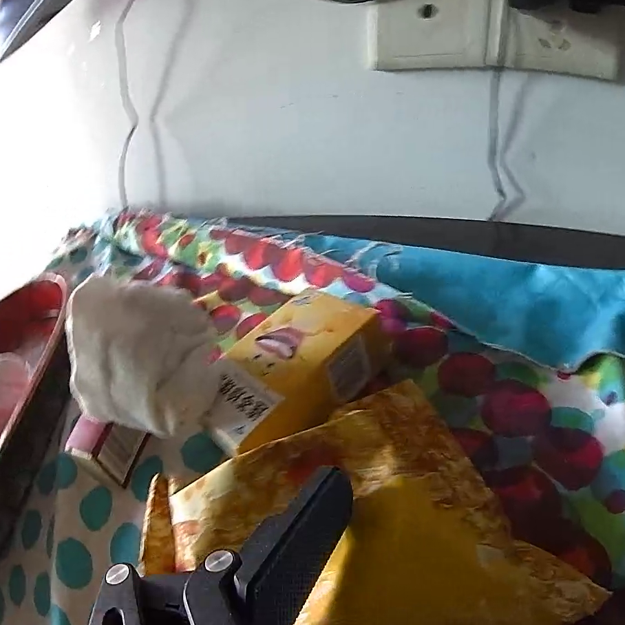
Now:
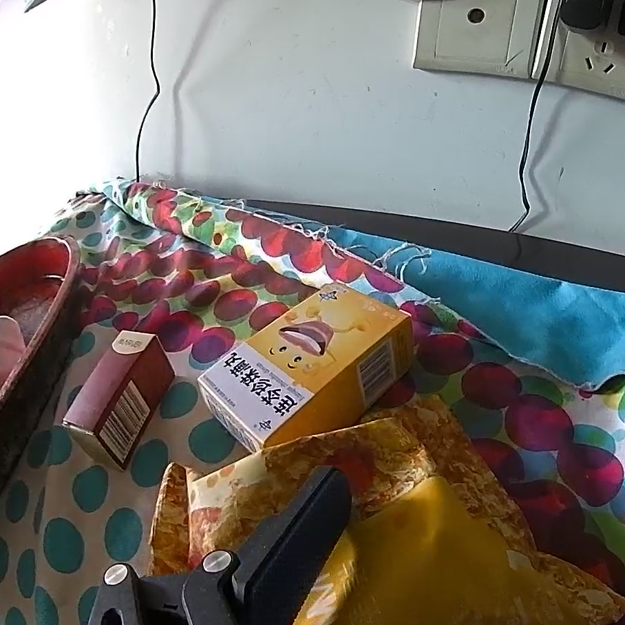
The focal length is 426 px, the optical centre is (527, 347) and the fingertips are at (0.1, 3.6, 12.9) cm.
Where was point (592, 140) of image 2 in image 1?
[559, 121]
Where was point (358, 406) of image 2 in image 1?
[329, 405]
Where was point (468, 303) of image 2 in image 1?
[442, 296]
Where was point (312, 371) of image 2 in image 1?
[284, 375]
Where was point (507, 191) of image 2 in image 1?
[480, 181]
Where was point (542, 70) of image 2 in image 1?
[499, 57]
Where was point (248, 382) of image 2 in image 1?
[225, 392]
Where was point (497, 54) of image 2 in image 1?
[453, 46]
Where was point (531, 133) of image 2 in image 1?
[498, 122]
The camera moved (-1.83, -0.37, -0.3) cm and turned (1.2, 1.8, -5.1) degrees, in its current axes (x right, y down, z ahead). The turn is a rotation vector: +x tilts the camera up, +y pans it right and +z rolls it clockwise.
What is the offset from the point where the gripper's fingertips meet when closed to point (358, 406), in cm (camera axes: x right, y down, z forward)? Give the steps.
Match in image 1: (329, 405)
Lens distortion: too large to triangulate
Depth: about 16.2 cm
Right of the camera: about -6.8 cm
Down from the camera: about 2.4 cm
Offset = (right, down, depth) - fingertips = (-6.8, 2.4, 16.2) - (0.1, 3.6, 12.9) = (-6.9, -1.2, 3.3) cm
If I closed now, would that point be between the fingertips? no
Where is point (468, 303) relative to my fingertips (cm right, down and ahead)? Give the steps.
Match in image 1: (442, 296)
Lens distortion: small
With the camera's turn undone = (442, 296) rotated by (-1.2, -1.8, 5.1) degrees = (433, 297)
Disparity in x = 433 - 468 = -35 px
Pixels from centre = 433 - 527 = -94 px
Depth = (focal length * move right - pixels from centre * move ahead) / disparity = (426 * (-1.83) - (-94) * (-0.3)) / (-35) = (-779.58 - 28.2) / (-35) = -807.78 / (-35) = 23.1 cm
Right of the camera = (x - centre x) * depth / focal length = (468 - 527) * 23.1 / 426 = -3.2 cm
Down from the camera = (y - centre y) * depth / focal length = (303 - 347) * 23.1 / 426 = -2.4 cm
Offset = (right, down, depth) - fingertips = (-3.2, -2.4, 23.1) - (0.1, 3.6, 12.9) = (-3.3, -6.0, 10.2) cm
If I closed now, would that point be between the fingertips? no
